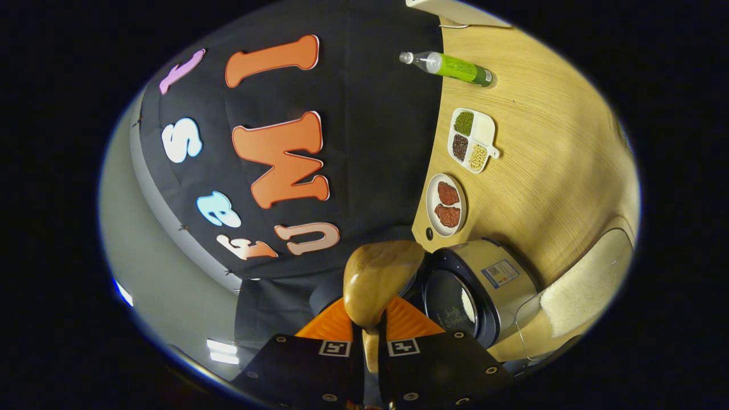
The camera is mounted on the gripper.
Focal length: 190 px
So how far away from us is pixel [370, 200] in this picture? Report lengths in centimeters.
The camera is 73.6 centimeters from pixel [370, 200].
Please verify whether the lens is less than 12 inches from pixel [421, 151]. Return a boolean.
false
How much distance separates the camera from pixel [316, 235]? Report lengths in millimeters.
Depth: 806 millimeters.
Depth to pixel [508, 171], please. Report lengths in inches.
About 11.1 inches.
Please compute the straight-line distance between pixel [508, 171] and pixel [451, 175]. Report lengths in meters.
approx 0.243 meters
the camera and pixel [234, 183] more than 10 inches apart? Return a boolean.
true
